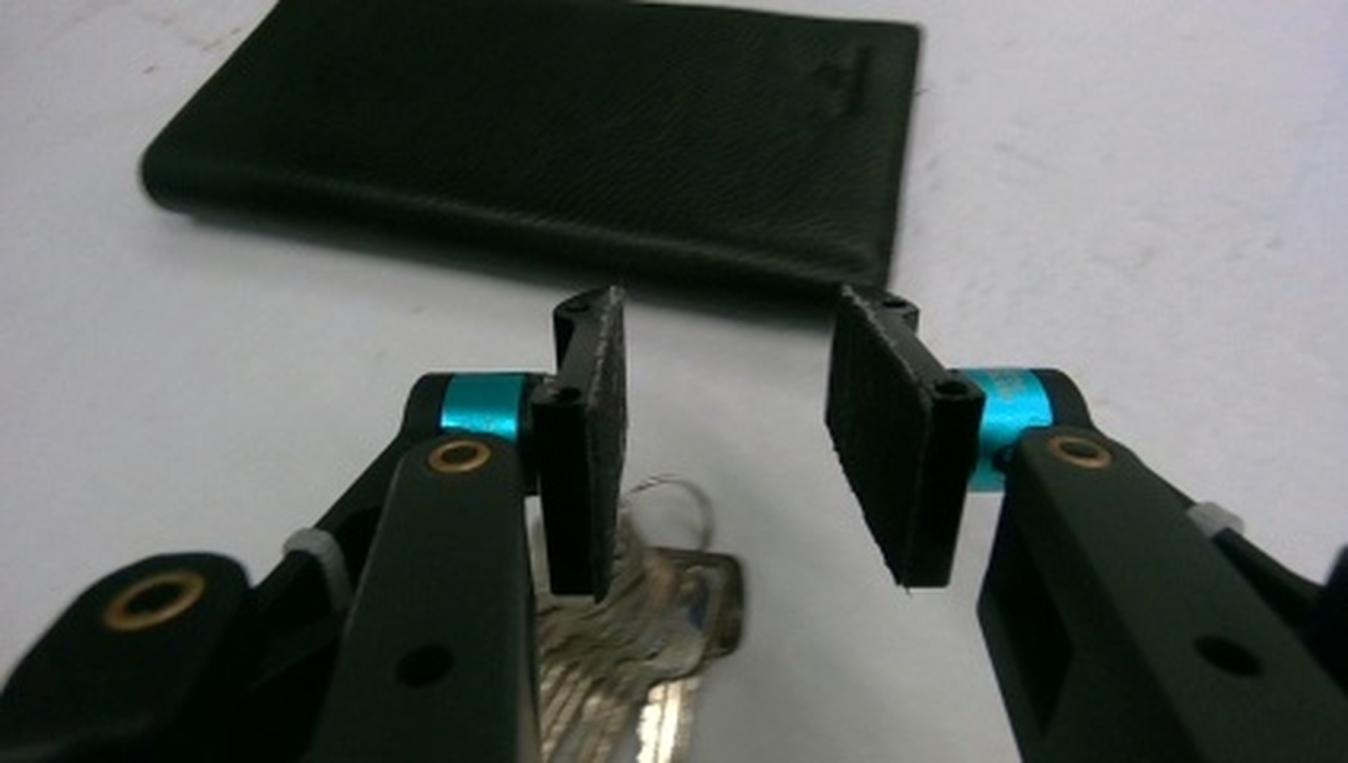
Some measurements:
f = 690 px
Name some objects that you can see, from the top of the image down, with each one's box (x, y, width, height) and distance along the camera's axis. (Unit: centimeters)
- black leather wallet: [143, 0, 776, 289]; 16.4 cm
- silver metal key: [636, 550, 108, 213]; 12.1 cm

